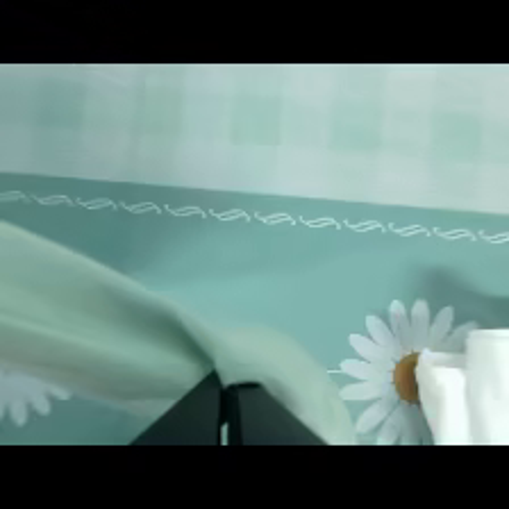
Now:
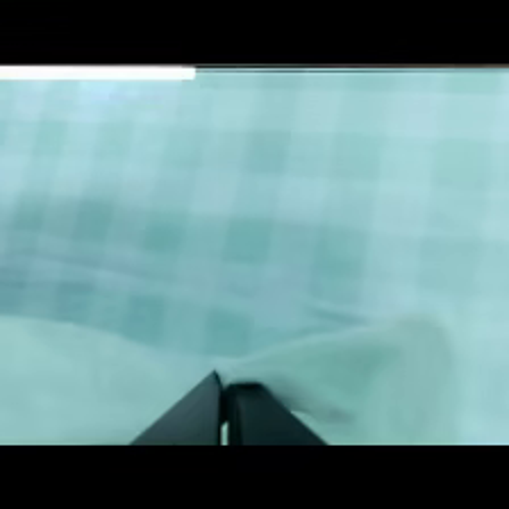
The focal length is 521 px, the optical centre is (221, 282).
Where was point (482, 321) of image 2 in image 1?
out of view
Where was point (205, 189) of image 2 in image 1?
out of view
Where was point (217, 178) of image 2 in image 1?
out of view
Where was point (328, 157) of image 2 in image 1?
out of view
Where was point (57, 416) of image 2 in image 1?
out of view
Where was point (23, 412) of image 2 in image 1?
out of view
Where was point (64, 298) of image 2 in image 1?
out of view
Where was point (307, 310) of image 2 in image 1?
out of view
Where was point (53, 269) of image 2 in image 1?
out of view
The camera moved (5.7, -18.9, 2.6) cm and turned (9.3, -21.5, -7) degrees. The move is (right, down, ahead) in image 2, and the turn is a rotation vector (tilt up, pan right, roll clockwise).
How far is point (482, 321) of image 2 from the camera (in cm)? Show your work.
Same point in image 1: out of view, so can't triangulate
Estimated depth ~ 37.0 cm
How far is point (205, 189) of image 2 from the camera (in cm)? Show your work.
Same point in image 1: out of view, so can't triangulate
Estimated depth ~ 47.5 cm
